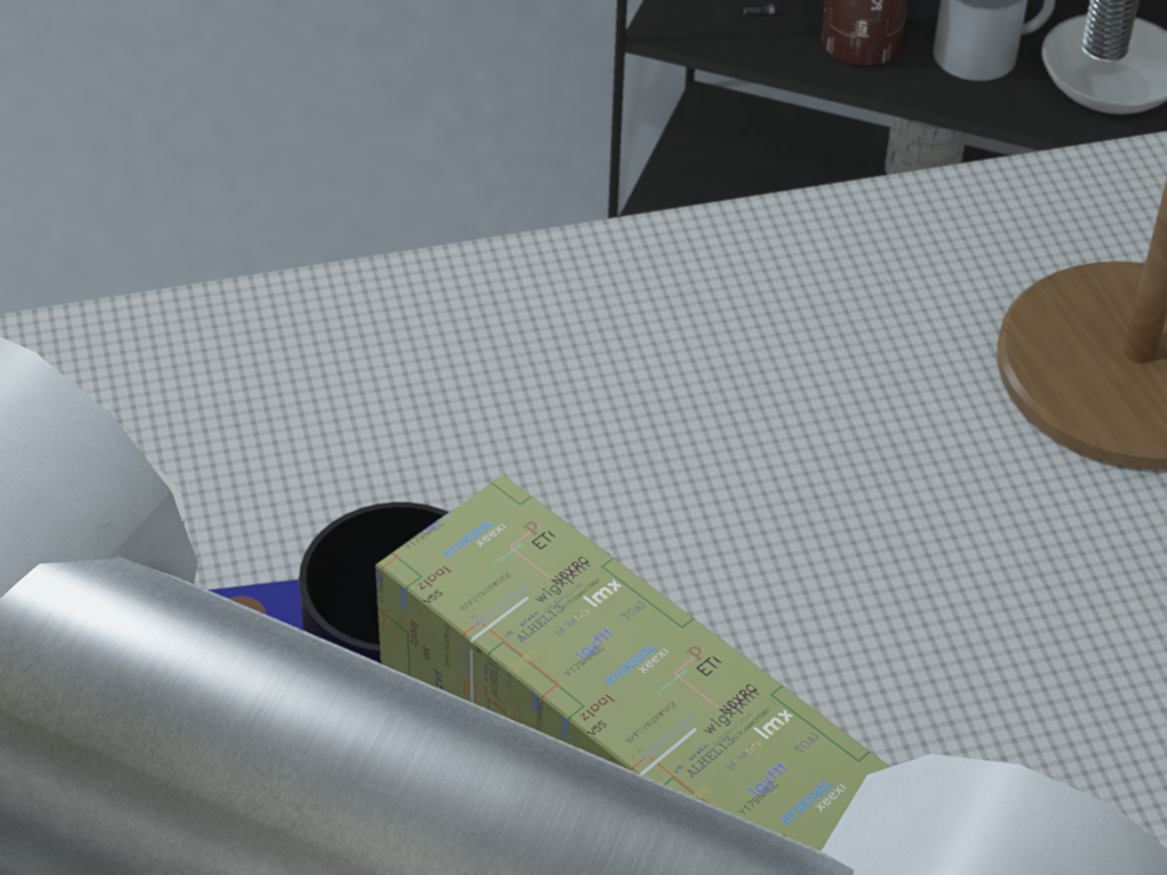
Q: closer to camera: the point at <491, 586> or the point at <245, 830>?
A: The point at <245, 830>
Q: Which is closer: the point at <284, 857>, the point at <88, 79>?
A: The point at <284, 857>
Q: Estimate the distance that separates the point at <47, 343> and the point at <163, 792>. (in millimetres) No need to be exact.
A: 778 mm
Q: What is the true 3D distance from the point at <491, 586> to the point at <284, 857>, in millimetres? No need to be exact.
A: 257 mm
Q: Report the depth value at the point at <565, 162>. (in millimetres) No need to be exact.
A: 2720 mm
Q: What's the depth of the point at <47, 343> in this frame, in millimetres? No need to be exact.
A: 1327 mm
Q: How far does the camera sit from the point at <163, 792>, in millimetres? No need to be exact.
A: 582 mm
